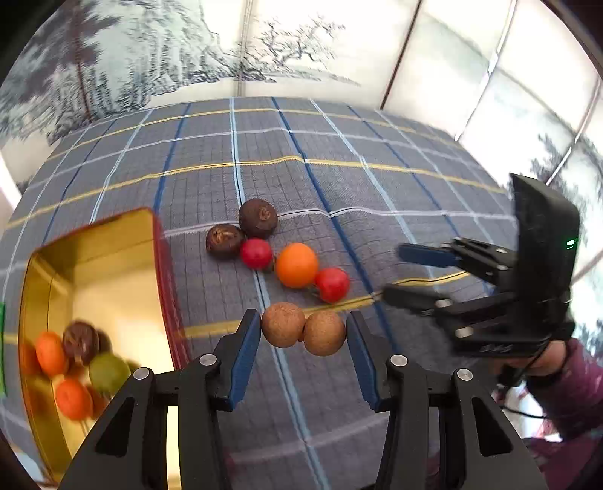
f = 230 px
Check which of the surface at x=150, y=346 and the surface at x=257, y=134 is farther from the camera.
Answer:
the surface at x=257, y=134
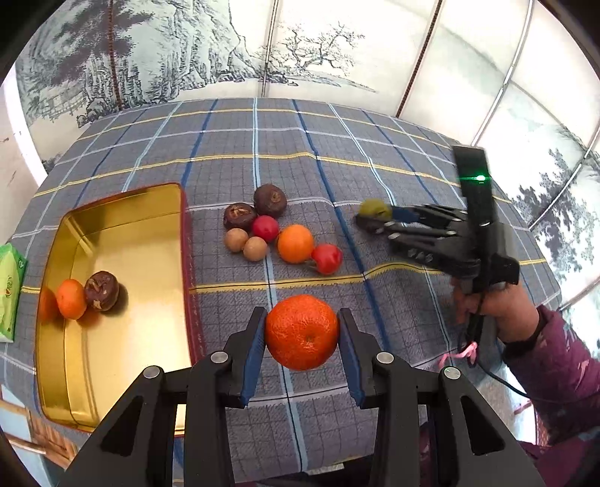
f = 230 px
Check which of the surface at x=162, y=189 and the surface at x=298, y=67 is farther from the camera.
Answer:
the surface at x=298, y=67
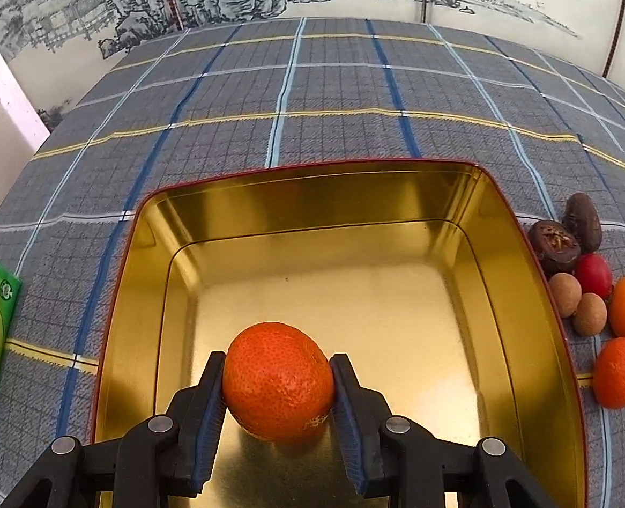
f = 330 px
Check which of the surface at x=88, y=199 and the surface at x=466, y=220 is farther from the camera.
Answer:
the surface at x=88, y=199
